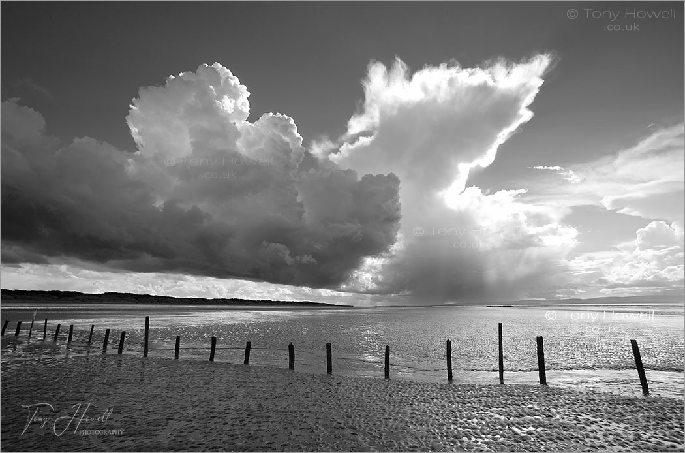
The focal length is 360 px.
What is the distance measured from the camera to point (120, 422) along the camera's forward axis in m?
12.8

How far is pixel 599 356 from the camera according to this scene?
3158 cm

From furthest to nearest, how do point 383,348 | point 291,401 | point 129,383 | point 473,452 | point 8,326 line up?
point 8,326, point 383,348, point 129,383, point 291,401, point 473,452

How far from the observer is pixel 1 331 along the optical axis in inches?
1596

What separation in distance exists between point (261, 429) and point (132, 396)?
25.2 feet

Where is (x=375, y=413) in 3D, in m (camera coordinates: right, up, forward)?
(1.30, -7.37, 14.23)

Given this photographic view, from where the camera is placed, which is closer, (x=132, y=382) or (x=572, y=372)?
(x=132, y=382)

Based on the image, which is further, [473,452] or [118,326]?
[118,326]

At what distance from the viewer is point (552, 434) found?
12.3 meters

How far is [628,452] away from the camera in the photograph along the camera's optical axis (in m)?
11.0

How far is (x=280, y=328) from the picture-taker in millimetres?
56156

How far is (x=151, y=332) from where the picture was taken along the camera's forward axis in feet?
153

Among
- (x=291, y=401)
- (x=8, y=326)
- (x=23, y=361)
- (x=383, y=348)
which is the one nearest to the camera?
(x=291, y=401)

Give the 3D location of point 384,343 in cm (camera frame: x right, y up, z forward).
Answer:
(459, -1271, 3941)

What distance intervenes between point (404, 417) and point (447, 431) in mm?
1933

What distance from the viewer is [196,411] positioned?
14078 mm

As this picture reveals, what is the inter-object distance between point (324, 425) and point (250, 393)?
5722 millimetres

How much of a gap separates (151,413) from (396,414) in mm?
9403

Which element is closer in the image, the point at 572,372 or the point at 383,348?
the point at 572,372

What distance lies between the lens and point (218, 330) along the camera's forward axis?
5103 centimetres

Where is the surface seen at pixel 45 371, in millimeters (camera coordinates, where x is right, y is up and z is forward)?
(-17597, -8596, 21375)

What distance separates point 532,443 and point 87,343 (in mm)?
39442

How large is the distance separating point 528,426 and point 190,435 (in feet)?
38.2
